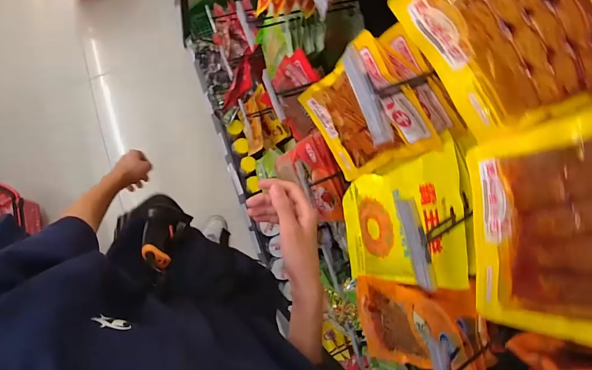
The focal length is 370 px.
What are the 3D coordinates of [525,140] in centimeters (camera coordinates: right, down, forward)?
(20.1, -3.1, 26.9)

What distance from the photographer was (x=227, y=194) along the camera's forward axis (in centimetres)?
148.6

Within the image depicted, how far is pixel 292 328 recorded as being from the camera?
46.4 centimetres

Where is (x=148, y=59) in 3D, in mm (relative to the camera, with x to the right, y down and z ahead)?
(-681, -589, 1544)

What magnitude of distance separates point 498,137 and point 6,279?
1.327 ft

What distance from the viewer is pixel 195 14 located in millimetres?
1373

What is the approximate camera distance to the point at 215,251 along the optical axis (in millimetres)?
670

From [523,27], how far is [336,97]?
346mm

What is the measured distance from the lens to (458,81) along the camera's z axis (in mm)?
311

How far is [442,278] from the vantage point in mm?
430

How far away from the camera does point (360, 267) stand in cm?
61.9

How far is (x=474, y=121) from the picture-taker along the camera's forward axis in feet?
1.049

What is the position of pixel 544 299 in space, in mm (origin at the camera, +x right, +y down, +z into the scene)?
(212, 100, 245)

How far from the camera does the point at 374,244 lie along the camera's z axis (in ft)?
1.845

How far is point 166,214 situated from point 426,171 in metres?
0.460
